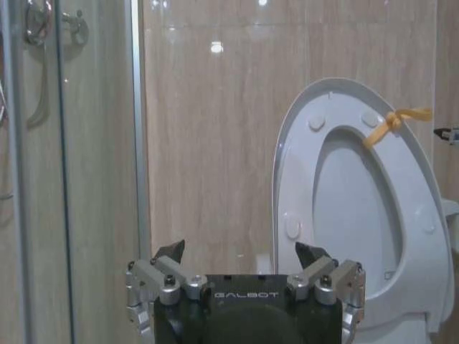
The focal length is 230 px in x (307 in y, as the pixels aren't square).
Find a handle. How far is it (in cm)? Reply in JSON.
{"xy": [39, 18], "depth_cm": 41.5}
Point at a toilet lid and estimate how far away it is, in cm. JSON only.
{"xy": [354, 201], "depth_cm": 58.0}
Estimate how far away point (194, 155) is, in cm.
82.7
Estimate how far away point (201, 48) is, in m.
0.827
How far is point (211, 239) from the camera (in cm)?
82.4
